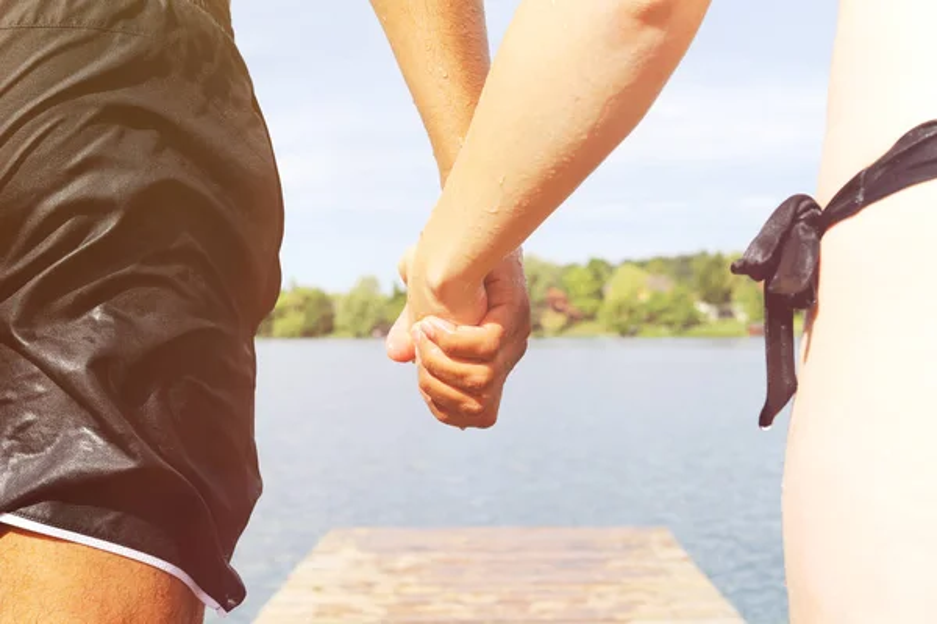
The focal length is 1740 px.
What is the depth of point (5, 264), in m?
1.459
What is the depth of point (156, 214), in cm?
151.3
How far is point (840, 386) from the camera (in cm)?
119.9
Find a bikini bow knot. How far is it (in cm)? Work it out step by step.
Location: (784, 287)
Endpoints: (770, 425), (792, 197)
Apparent size = √((792 - 770)² + (425 - 197)²) = 229 px
True size ≈ 16.5 cm
Distance = focal length · true size / apparent size = 1740 · 16.5 / 229 = 125.4 cm
